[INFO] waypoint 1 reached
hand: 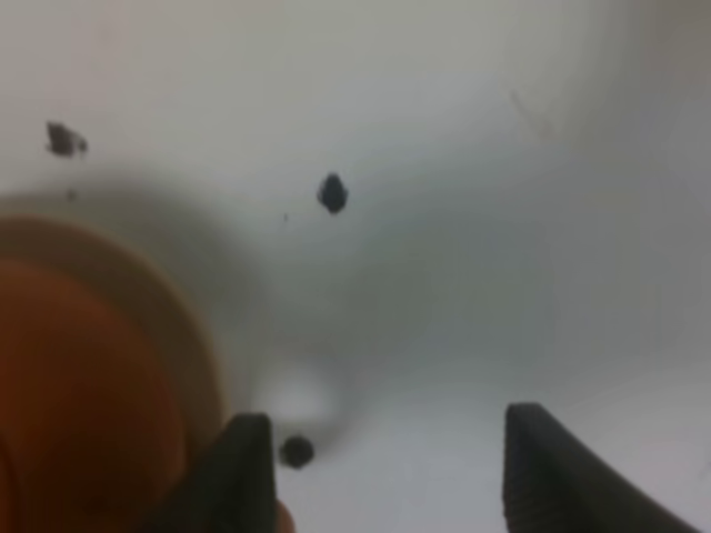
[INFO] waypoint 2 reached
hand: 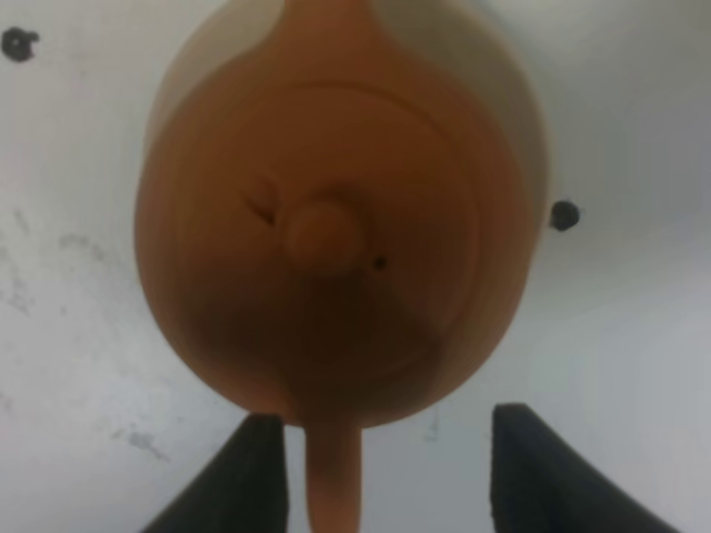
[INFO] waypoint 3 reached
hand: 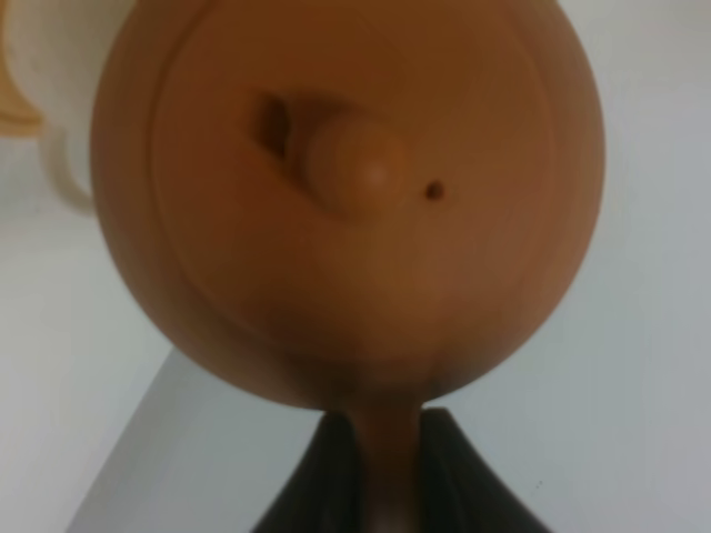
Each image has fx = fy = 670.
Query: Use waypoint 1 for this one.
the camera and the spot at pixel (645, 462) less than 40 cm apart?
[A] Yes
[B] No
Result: [A]
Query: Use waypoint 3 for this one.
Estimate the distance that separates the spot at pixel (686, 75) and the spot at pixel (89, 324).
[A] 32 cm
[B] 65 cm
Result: [A]
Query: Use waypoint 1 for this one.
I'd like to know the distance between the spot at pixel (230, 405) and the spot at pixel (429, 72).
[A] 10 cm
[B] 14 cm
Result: [A]
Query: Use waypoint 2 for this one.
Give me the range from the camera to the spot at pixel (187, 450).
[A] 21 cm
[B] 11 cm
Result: [A]
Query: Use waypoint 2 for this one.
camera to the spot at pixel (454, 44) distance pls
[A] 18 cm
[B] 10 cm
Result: [A]
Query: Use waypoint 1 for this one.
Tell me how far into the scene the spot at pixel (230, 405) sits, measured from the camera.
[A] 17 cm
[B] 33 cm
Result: [A]
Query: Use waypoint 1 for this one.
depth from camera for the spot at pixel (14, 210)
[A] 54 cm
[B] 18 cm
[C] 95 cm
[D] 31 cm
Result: [B]
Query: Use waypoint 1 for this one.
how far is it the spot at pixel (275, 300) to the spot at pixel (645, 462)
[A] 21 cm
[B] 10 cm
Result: [B]
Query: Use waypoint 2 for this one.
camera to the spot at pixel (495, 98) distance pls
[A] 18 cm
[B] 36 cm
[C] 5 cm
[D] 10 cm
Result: [A]
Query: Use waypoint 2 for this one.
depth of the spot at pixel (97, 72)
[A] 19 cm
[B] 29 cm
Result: [A]
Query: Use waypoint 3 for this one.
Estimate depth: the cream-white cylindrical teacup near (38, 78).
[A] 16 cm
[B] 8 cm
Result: [A]
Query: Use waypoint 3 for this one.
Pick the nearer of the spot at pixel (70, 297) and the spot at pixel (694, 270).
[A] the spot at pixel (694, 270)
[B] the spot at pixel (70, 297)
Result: [B]
